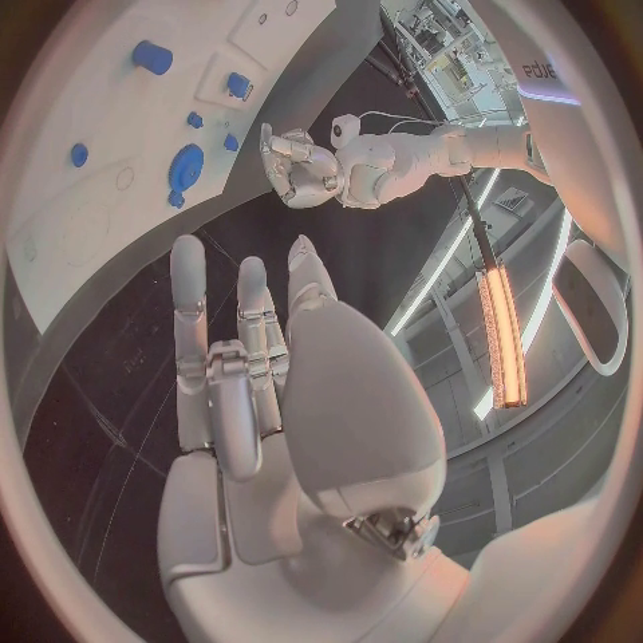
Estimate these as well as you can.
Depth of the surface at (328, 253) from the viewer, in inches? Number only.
43
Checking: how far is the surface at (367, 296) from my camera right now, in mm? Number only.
1215
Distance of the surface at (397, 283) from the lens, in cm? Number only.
121
